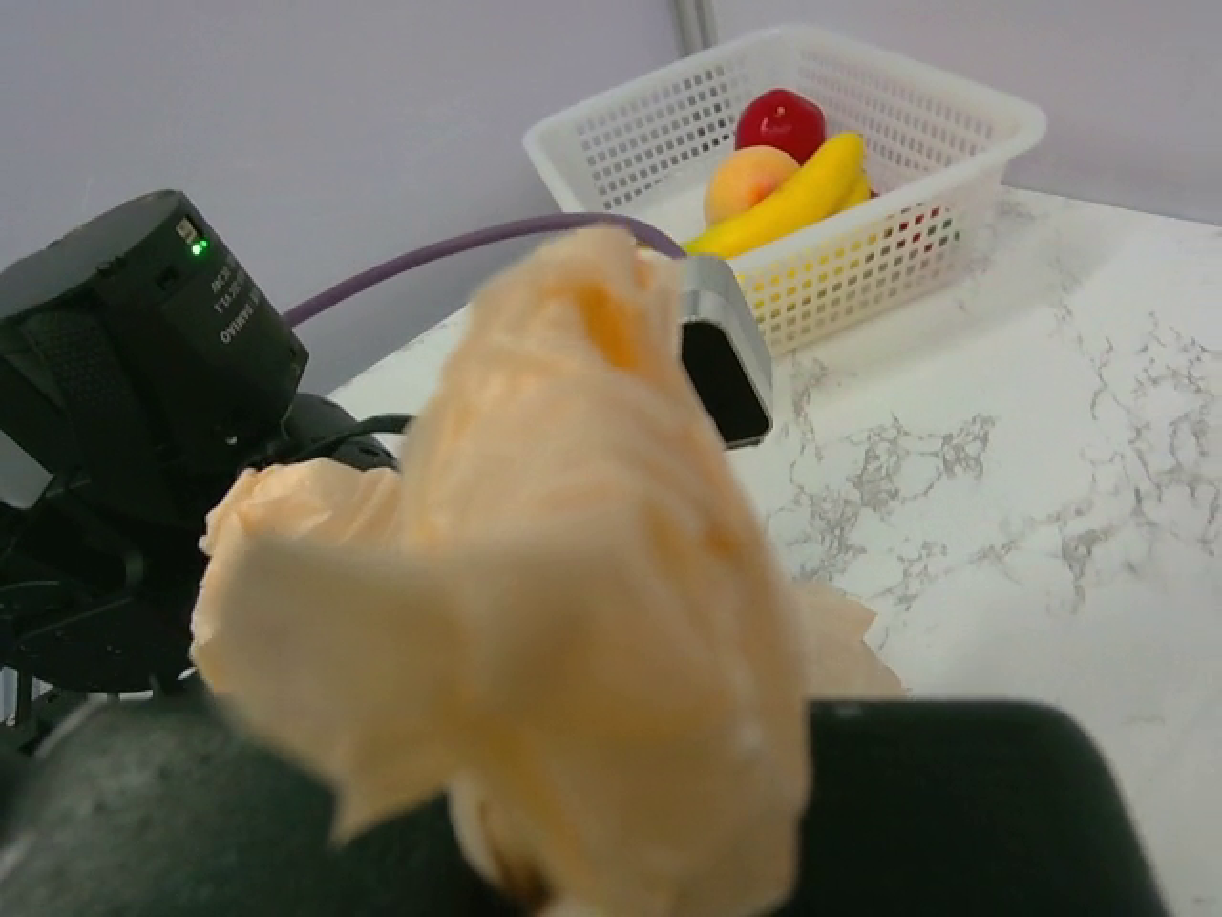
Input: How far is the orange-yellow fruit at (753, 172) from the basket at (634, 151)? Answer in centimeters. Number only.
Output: 19.5
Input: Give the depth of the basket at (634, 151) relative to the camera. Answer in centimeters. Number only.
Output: 68.1
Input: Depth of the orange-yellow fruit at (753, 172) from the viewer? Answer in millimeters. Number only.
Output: 521
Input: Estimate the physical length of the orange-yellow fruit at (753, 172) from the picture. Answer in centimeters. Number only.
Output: 6.8
